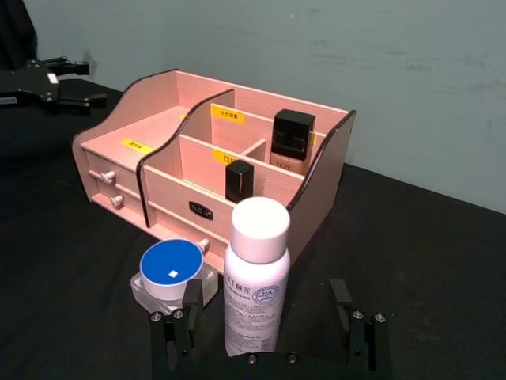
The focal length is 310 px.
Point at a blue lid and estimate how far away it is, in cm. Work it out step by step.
Location: (171, 261)
Opposite edges: (141, 262), (202, 262)
Span in pixels = 202 − 141 = 61 px
Real span ≈ 5.3 cm
Distance = focal length × real span ÷ span in pixels = 310 × 5.3 ÷ 61 = 26.9 cm
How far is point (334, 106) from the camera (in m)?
0.51
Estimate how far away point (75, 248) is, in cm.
34.6
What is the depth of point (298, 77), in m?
0.52
